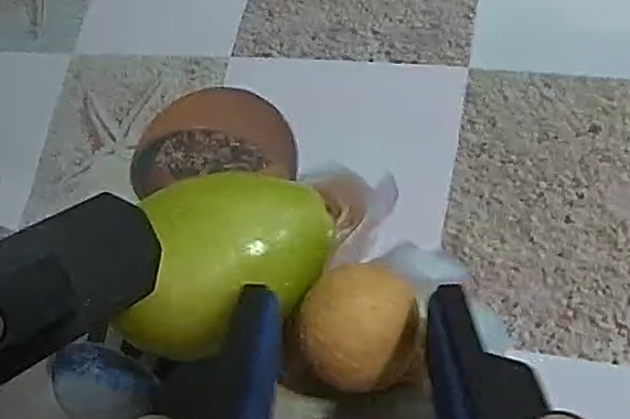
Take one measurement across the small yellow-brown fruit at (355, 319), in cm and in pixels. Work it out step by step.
Actual size ~ 2.5 cm
Edges: (345, 266), (370, 391)
Size in the image = sqrt((370 - 345)**2 + (391 - 266)**2) = 127 px
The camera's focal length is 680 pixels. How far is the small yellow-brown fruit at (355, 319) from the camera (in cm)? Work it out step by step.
Depth = focal length * actual size / size in the image = 680 * 2.5 / 127 = 13.4 cm
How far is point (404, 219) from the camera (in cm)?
15.2
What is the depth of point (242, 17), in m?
0.191
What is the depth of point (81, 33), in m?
0.218
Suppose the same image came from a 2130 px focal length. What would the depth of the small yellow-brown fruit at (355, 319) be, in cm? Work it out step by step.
Depth = focal length * actual size / size in the image = 2130 * 2.5 / 127 = 41.9 cm
